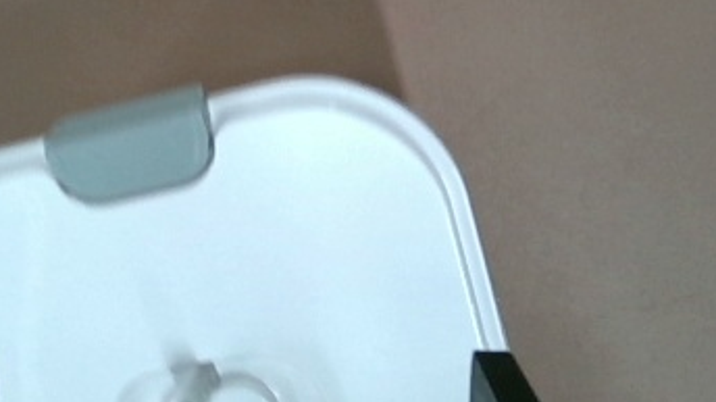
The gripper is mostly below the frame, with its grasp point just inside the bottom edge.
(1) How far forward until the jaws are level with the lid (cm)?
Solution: 15.2
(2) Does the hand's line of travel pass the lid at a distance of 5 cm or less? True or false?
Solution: true
